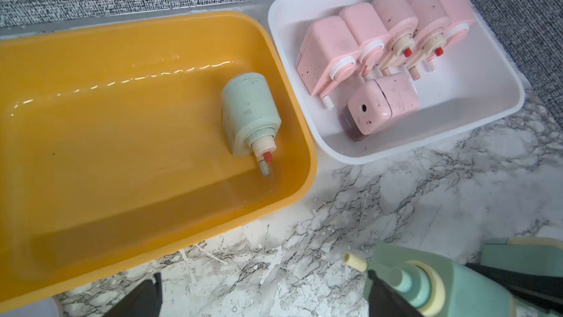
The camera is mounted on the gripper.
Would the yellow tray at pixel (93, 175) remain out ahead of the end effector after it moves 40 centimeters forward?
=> no
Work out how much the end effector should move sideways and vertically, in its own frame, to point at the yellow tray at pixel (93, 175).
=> left: 20.1 centimeters, down: 4.0 centimeters
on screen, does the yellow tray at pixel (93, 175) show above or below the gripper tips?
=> above
